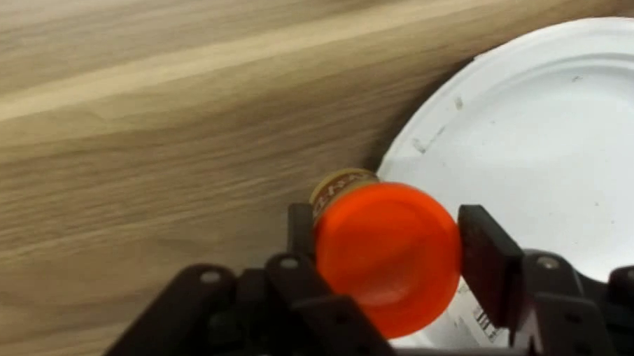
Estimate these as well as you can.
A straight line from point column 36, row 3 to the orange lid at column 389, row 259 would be 186 millimetres long.
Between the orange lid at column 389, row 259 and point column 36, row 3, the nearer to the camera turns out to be the orange lid at column 389, row 259.
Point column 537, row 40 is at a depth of 230 millimetres.
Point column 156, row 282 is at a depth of 269 millimetres.
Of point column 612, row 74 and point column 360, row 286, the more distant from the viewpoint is point column 612, row 74.
